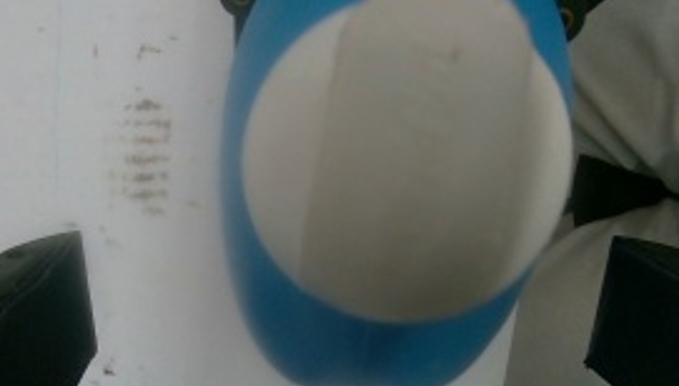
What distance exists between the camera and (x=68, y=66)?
0.34 m

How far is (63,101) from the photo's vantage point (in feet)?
1.11

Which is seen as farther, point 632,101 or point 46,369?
point 632,101

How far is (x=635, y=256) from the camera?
0.10 m

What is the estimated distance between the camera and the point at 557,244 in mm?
506

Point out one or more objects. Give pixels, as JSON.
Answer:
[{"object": "bottle", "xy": [399, 161]}]

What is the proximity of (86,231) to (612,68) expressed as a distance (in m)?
0.40

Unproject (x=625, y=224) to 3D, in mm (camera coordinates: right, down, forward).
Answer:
(249, 29, 502)

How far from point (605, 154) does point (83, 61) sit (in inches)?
16.55

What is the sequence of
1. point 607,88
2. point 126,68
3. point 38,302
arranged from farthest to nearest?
point 607,88 → point 126,68 → point 38,302

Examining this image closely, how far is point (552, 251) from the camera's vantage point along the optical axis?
1.639 ft

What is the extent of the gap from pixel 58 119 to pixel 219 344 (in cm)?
17.9

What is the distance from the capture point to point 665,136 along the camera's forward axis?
45.4 centimetres

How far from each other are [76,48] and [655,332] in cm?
34.3

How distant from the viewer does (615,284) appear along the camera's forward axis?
104 mm

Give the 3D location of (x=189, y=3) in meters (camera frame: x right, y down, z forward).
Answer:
(-0.091, -0.114, 0.329)

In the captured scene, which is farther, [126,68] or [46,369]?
[126,68]

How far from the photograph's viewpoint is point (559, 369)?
47.2cm
